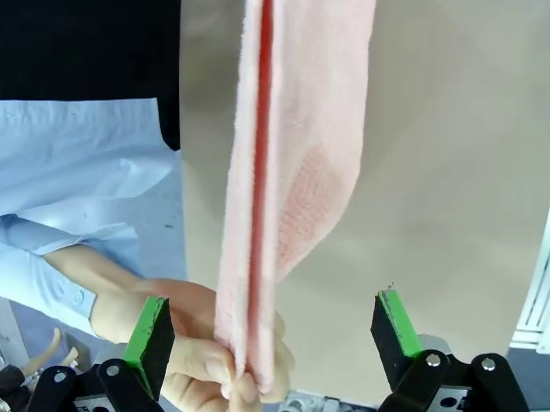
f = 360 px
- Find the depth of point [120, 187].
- approx. 48.0 centimetres
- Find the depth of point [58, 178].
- approx. 41.0 centimetres
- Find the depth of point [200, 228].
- approx. 62.7 centimetres
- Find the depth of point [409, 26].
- approx. 43.3 centimetres
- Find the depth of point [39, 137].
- approx. 37.9 centimetres
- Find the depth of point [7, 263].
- approx. 31.4 centimetres
